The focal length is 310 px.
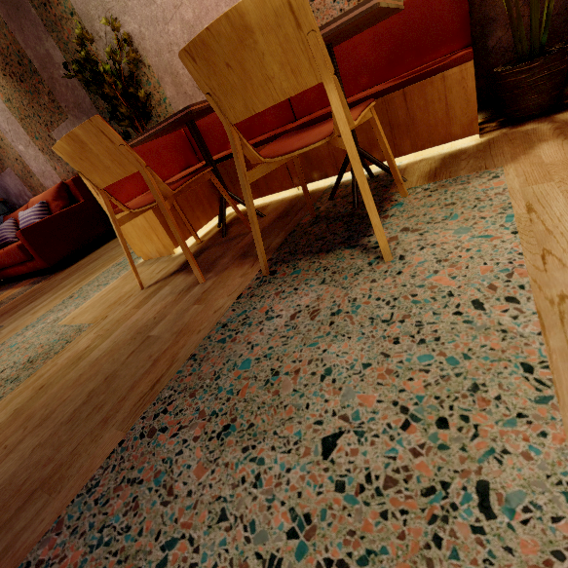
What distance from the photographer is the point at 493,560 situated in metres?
0.41

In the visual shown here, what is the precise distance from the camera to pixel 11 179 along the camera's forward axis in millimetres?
4932

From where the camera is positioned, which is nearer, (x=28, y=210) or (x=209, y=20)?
(x=209, y=20)

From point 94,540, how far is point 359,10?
1.73 meters

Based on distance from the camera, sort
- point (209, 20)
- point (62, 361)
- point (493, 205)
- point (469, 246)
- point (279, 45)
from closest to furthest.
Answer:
1. point (279, 45)
2. point (469, 246)
3. point (493, 205)
4. point (62, 361)
5. point (209, 20)

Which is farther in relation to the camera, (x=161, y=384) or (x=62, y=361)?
(x=62, y=361)

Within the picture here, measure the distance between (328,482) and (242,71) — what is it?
3.72ft

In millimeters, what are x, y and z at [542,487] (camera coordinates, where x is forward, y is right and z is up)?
(452, 378, -298)

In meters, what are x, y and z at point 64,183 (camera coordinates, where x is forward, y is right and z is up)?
(4.09, -2.86, 1.31)

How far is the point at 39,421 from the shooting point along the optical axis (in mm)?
1148

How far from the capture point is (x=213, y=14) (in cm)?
240

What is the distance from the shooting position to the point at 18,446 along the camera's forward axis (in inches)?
41.9

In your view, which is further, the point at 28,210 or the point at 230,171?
the point at 28,210

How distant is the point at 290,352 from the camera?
92cm

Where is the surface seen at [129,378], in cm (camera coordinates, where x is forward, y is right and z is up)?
(115, -57, -35)

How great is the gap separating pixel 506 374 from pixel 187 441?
740mm

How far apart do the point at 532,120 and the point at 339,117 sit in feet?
4.70

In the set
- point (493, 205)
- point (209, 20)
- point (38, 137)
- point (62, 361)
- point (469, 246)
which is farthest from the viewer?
point (38, 137)

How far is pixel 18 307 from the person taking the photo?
9.84ft

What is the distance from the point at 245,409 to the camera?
0.80m

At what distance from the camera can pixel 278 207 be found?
7.54 feet

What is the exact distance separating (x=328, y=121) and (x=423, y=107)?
843 mm

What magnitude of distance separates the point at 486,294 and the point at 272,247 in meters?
1.07
